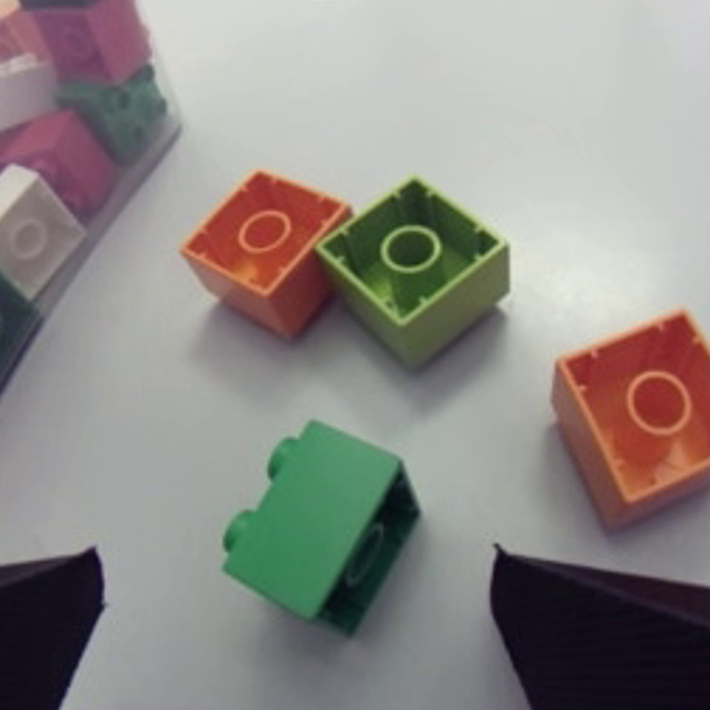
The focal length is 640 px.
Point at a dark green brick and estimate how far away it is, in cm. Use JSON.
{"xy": [322, 519], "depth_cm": 10.5}
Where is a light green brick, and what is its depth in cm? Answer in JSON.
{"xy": [412, 266], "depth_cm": 14.6}
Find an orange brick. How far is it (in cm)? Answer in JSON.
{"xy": [263, 243], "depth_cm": 15.8}
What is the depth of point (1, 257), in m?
0.167
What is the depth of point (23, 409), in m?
0.180
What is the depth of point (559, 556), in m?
0.120
